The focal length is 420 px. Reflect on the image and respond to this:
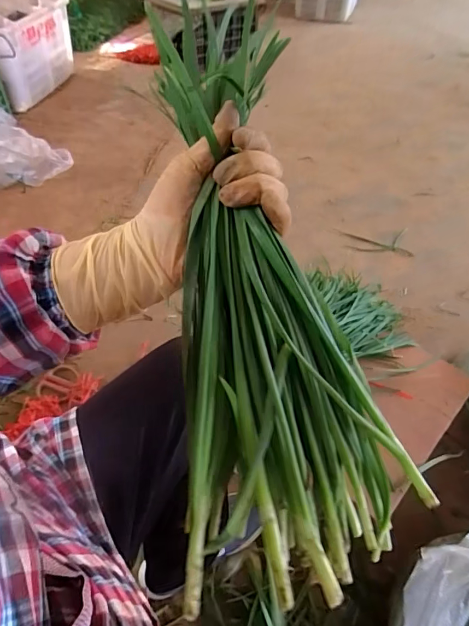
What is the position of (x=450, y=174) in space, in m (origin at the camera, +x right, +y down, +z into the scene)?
(0.921, -0.592, 1.786)

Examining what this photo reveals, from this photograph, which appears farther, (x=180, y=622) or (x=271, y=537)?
(x=180, y=622)

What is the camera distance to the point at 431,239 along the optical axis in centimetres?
147.2

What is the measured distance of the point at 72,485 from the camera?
453 millimetres

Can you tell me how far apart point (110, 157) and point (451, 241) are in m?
1.457

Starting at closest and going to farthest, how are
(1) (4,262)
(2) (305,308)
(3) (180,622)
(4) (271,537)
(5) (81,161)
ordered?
(4) (271,537), (2) (305,308), (1) (4,262), (3) (180,622), (5) (81,161)

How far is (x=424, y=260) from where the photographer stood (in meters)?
1.389

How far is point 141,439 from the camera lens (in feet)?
1.575

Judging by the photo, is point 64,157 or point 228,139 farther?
point 64,157

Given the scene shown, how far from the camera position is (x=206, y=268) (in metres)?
0.272

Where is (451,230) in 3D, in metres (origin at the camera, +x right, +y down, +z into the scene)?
(0.785, -0.298, 1.516)

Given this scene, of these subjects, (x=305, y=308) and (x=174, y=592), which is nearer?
(x=305, y=308)

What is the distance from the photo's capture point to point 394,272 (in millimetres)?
1339

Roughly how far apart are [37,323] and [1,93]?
2.241 metres

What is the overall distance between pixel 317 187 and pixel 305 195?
0.088 metres

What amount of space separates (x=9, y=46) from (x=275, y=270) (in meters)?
2.402

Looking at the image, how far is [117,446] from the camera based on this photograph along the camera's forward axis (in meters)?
0.477

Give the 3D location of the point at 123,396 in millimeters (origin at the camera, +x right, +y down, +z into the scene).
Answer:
(-132, 99, 513)

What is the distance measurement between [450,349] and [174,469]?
36.07 inches

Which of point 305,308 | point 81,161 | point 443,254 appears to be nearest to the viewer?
point 305,308

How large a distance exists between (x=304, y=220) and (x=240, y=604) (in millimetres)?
1187

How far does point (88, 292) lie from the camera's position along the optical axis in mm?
303

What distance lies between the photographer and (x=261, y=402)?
0.242 metres
